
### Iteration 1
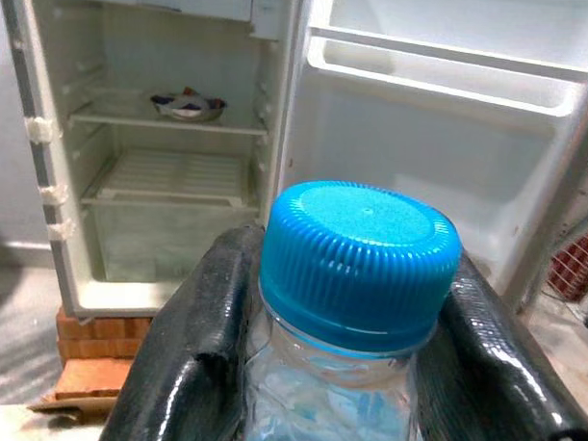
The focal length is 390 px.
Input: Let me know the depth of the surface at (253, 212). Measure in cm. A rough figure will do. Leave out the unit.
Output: 89
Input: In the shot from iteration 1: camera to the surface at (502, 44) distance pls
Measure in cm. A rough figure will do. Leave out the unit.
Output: 47

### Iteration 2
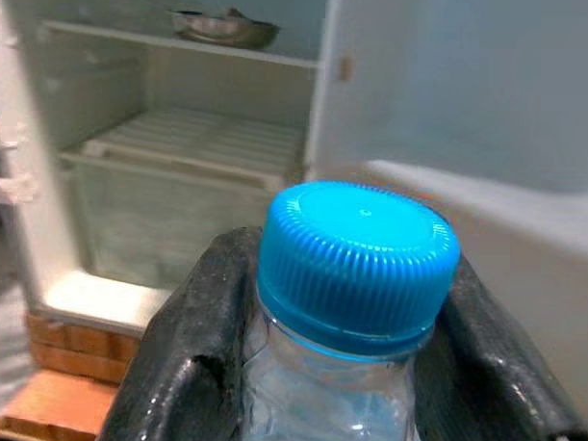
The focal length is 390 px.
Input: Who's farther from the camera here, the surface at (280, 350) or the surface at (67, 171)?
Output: surface at (67, 171)

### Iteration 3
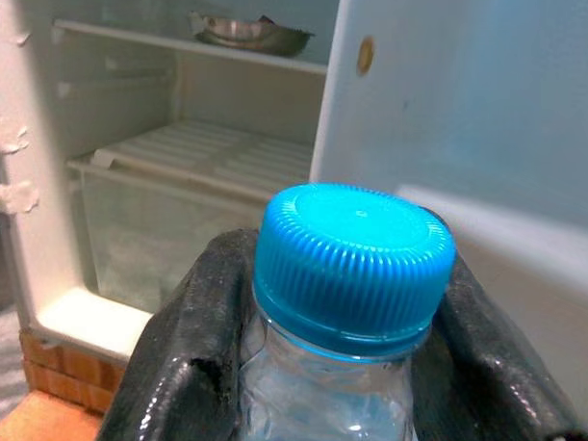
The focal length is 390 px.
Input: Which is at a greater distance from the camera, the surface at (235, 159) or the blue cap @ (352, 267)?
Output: surface at (235, 159)
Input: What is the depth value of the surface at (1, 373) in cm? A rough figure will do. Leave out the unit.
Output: 75
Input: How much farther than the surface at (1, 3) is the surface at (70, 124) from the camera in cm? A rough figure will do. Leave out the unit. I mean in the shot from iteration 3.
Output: 11
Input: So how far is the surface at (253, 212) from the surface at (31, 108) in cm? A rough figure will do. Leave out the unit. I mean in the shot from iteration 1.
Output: 46

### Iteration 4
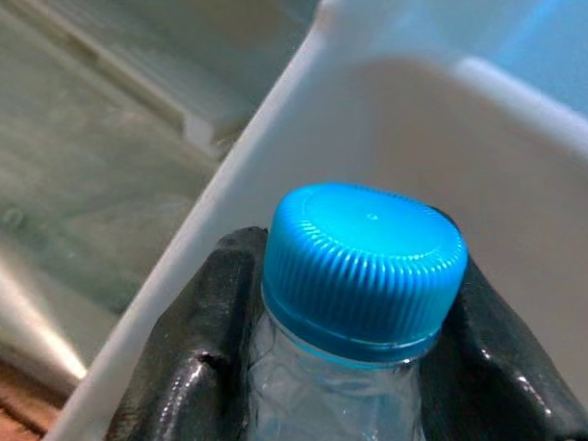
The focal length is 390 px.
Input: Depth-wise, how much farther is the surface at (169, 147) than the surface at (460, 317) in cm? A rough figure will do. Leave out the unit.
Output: 29
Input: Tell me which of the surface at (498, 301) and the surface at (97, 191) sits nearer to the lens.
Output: surface at (498, 301)
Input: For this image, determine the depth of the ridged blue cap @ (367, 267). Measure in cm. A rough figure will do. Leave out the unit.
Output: 6
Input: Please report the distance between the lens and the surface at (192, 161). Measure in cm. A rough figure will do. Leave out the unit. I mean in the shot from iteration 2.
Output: 54
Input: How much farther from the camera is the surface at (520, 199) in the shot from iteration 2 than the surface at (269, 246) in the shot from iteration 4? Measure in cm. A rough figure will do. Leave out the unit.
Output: 14
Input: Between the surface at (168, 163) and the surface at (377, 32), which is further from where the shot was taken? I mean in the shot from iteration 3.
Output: surface at (168, 163)
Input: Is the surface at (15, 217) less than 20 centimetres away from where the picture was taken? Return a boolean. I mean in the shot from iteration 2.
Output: false
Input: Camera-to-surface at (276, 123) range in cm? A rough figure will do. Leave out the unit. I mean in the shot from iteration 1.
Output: 73
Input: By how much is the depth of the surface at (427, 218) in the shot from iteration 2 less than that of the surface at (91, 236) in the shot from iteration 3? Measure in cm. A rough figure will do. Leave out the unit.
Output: 50
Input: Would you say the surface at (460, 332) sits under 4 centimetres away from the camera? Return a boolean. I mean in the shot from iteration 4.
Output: false
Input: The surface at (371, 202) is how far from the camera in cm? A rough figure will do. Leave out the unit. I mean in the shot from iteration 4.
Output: 7
